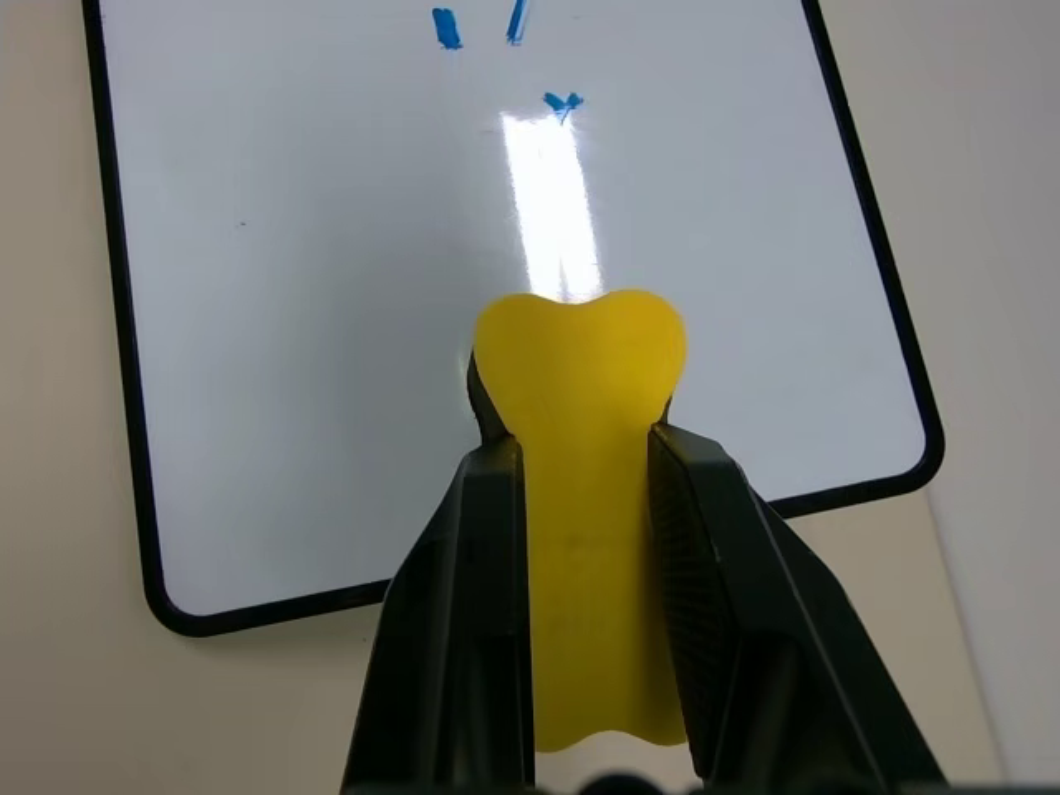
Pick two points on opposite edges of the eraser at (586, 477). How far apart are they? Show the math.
True size ~ 6.1 cm
Edges: (578, 304), (598, 731)
Size in pixels = sqrt((598 - 578)**2 + (731 - 304)**2) = 427 px
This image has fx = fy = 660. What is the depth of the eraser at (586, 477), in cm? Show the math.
Distance = focal length * true size / size in pixels = 660 * 6.1 / 427 = 9.4 cm
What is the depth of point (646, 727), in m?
0.086
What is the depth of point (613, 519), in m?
0.095
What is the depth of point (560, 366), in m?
0.100
